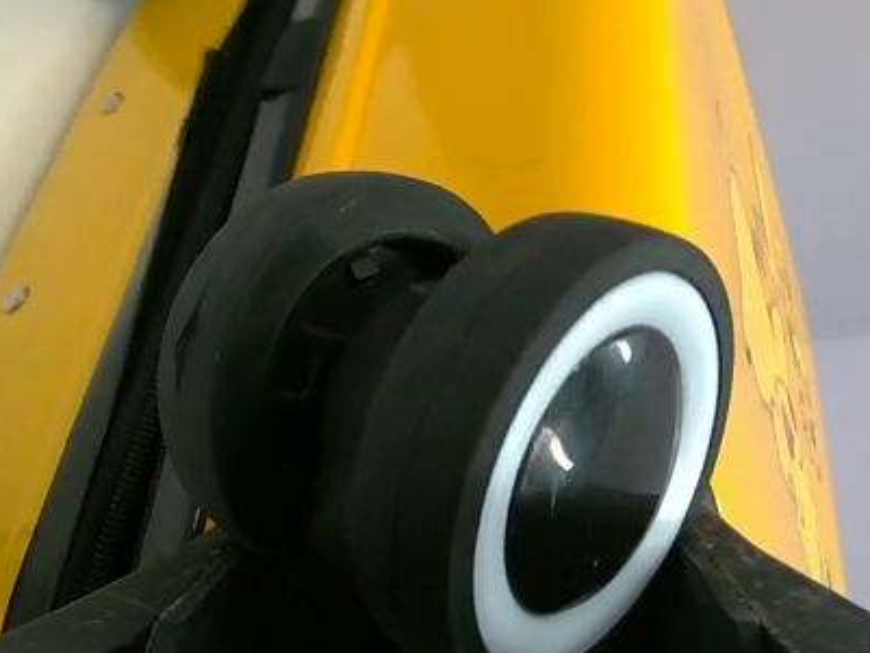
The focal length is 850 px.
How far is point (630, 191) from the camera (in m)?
0.15
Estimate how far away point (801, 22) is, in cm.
63.3
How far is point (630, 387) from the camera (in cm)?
10.6
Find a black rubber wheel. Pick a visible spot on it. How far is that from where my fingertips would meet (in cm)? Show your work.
Where the fingertips would meet: at (475, 498), depth ~ 14.9 cm
Black rubber wheel: at (487, 356), depth ~ 9.0 cm
Forward = object depth - fingertip depth = 9.0 - 14.9 = -5.9 cm
Right of the fingertips ~ 0.4 cm
Down from the fingertips ~ -2.1 cm
Distance = sqrt(forward**2 + right**2 + down**2) = sqrt((-5.9)**2 + 0.4**2 + (-2.1)**2) = 6.3 cm
